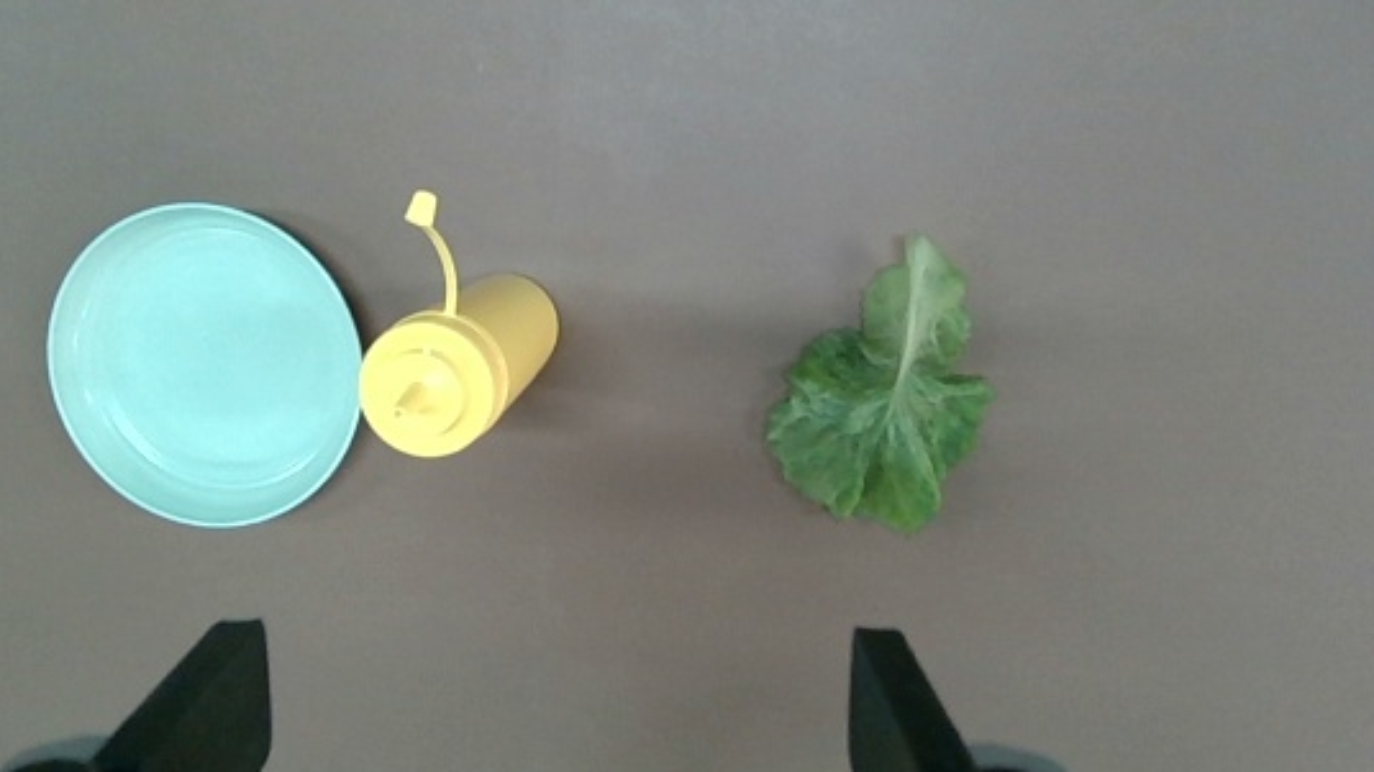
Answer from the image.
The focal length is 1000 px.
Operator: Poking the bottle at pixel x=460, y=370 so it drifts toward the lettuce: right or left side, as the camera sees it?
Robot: left
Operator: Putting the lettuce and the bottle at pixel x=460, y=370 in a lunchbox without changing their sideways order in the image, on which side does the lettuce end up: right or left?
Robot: right
